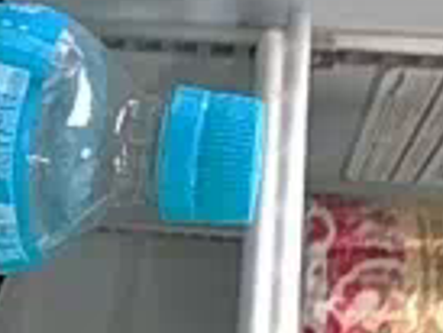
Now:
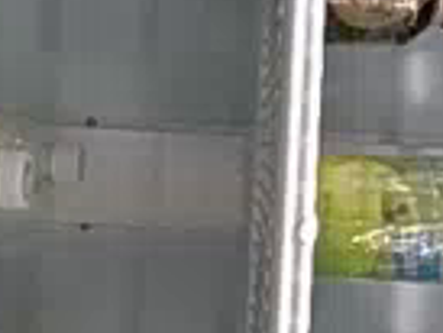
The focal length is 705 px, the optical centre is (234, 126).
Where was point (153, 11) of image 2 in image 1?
out of view
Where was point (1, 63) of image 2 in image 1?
out of view
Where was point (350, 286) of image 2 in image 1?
out of view
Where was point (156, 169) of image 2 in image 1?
out of view
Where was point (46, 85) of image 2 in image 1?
out of view
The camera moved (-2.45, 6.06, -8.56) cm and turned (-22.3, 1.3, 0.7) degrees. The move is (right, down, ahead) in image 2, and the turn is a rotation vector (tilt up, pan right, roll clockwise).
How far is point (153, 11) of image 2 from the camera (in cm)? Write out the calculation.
In image 1: out of view, so can't triangulate
Estimated depth ≈ 62.9 cm
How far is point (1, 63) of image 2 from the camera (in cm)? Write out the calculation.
In image 1: out of view, so can't triangulate
Estimated depth ≈ 62.8 cm
